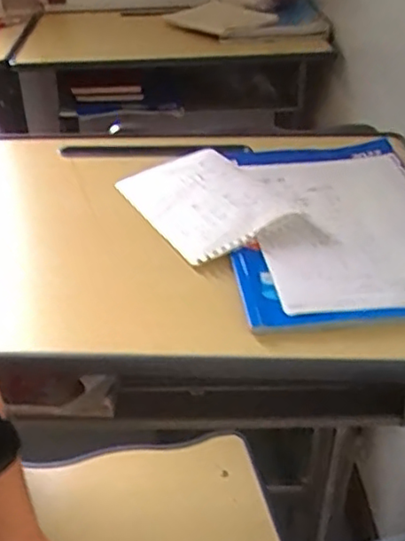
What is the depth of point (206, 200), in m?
0.624
